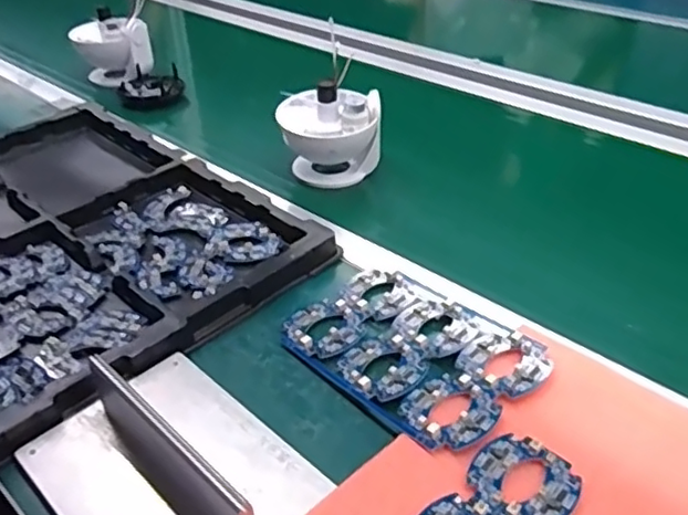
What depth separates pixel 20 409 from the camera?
48.3cm

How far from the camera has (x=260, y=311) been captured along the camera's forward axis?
1.981ft

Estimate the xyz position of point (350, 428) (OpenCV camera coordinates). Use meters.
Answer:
(0.004, 0.126, 0.488)

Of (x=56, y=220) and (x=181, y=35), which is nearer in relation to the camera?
(x=56, y=220)

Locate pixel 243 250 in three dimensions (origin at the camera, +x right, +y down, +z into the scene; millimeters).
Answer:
(-101, -7, 670)

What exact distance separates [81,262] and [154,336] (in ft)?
0.546

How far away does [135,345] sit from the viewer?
0.534 meters

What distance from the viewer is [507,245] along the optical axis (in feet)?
3.663

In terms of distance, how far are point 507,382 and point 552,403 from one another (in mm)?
35

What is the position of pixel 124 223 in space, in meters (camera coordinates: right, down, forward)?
(-0.237, -0.036, 0.717)

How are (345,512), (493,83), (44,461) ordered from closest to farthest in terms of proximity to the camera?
1. (345,512)
2. (44,461)
3. (493,83)

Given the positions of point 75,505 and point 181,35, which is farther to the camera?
point 181,35

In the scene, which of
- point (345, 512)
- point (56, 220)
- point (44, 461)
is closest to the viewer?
point (345, 512)

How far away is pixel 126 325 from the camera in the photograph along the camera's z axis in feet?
1.901

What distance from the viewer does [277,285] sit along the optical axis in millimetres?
616

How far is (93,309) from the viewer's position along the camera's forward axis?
60.3 cm

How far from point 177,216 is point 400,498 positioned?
0.427 meters

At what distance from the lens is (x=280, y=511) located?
423 millimetres

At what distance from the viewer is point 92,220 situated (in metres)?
0.732

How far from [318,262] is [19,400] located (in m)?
0.284

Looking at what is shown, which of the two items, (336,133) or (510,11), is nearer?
(336,133)

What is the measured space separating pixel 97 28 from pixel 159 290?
1.982 ft

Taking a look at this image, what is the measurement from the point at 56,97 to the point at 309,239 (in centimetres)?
60.8
